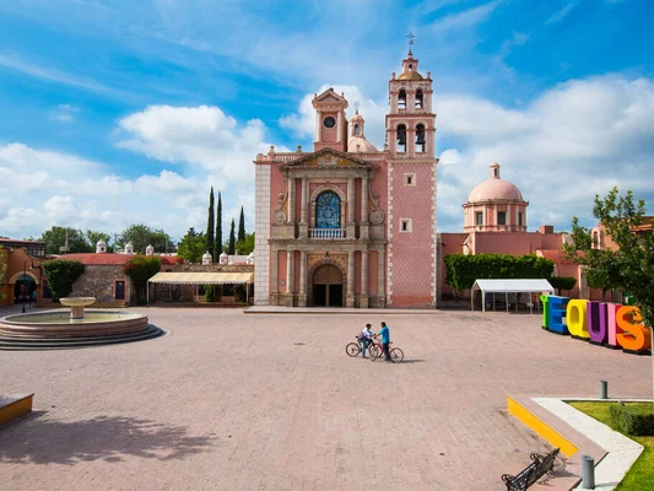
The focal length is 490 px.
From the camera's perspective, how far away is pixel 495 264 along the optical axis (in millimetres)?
36361

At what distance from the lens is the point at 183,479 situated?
24.9ft

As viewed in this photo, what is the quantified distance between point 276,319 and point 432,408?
18.9m

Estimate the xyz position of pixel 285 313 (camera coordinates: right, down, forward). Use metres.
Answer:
(-2.80, 4.57, 33.06)

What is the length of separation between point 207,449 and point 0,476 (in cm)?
318

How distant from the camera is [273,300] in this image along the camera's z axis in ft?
120

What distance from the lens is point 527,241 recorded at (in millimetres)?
42321

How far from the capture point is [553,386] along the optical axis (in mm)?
13493

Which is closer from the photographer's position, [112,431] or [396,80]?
[112,431]

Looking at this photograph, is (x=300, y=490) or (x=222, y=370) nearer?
(x=300, y=490)

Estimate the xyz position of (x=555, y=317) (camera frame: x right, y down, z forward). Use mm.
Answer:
(11263, 3542, 24473)

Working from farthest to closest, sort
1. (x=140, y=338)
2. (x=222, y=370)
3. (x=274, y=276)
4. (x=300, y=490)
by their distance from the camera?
(x=274, y=276) > (x=140, y=338) > (x=222, y=370) > (x=300, y=490)

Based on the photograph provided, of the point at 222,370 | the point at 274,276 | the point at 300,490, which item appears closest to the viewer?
the point at 300,490

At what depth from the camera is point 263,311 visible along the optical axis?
109 feet

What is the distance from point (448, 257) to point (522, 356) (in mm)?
20034

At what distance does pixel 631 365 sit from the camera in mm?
16695

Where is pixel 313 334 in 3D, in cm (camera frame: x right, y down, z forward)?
(-64, 418, 2320)

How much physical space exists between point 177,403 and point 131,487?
4.37 meters

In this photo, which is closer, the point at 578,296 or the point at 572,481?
the point at 572,481

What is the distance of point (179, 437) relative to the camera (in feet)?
30.6

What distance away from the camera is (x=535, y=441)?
9.44 metres

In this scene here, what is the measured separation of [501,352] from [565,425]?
949cm

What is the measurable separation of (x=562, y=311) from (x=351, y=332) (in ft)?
34.1
